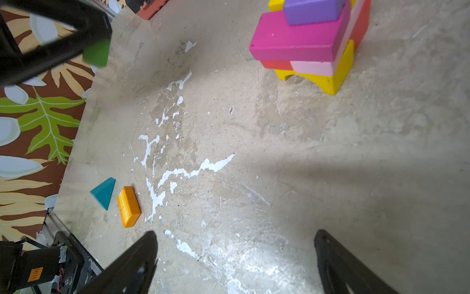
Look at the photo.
If someone wants the gripper to touch the purple cube at 302,11, which way, right or left, should they move it in the camera's view?

right

After turning the image a quarter turn clockwise, would the orange block at 129,209 sit below or above the magenta block at 281,42?

above

If a robot wrongly reported which side of the purple cube at 302,11 the orange block at 129,209 is on, what did it report, left or right?

right

Would a camera move just long enough to touch the orange block at 129,209 be too short to touch the magenta block at 281,42?

no

